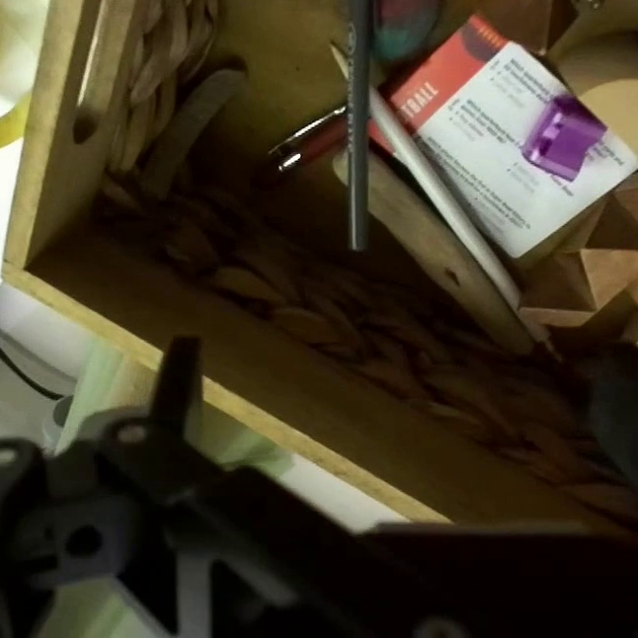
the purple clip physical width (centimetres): 2.1
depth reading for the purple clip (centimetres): 26.3
